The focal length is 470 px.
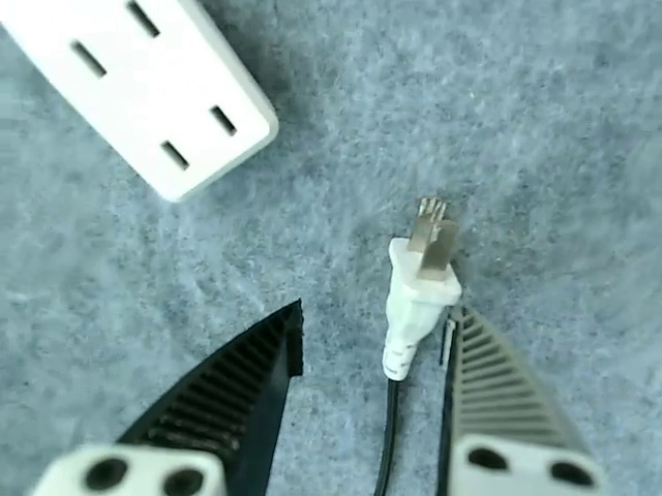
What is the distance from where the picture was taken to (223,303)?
0.443ft

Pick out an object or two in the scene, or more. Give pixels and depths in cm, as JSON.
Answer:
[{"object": "outlet block", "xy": [146, 84], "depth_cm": 8.7}, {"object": "plug", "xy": [423, 295], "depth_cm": 11.3}]

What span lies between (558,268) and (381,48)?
78 millimetres

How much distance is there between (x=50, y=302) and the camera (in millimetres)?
134

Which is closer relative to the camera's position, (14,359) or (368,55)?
(368,55)

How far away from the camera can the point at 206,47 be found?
3.37 inches

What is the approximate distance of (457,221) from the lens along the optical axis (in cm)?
12.6

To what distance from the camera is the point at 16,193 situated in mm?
120

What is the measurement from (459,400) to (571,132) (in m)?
0.072

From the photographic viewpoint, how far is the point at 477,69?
0.109 metres

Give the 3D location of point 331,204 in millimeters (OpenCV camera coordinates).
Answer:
(0, -12, 122)

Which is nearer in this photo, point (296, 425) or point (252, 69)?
point (252, 69)

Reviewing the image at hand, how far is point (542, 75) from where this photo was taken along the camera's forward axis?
0.361 feet

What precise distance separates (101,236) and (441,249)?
0.089 metres

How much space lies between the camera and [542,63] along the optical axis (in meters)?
0.109

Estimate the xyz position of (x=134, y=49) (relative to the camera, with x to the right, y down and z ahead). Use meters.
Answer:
(-0.035, -0.036, 0.084)

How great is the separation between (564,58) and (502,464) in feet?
0.293

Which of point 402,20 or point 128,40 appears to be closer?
point 128,40
